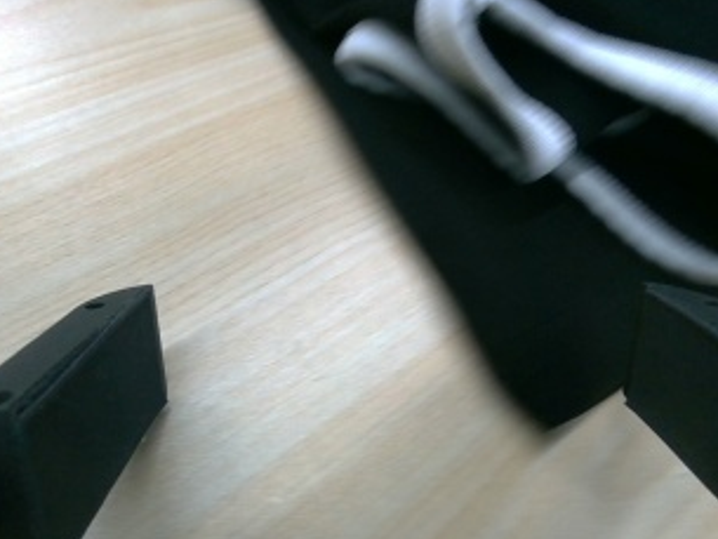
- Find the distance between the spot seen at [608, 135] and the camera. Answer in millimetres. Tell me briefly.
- 146 millimeters, roughly.
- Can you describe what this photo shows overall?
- A blurry piece of black fabric with white cord or strap-like strips on it lies on a light wood-grain surface. Two dark gripper fingers reach in from the left and right edges.
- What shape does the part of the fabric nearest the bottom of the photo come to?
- It comes to a pointed corner.
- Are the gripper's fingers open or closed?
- The fingers are open, with a wide gap between them.
